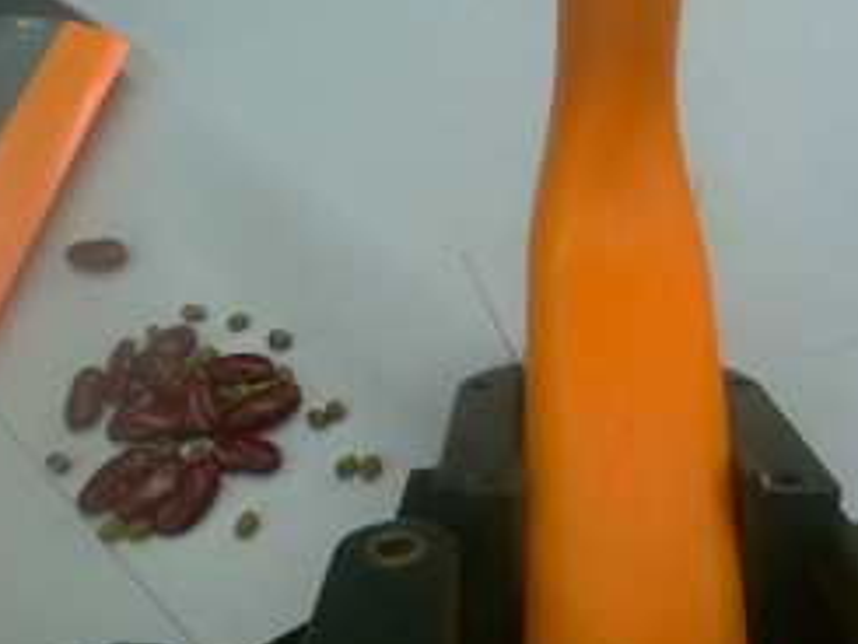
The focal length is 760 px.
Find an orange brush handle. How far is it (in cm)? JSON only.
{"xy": [635, 624], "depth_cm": 7.5}
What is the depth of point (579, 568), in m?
0.078
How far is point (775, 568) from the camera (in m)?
0.078
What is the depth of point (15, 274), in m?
0.187
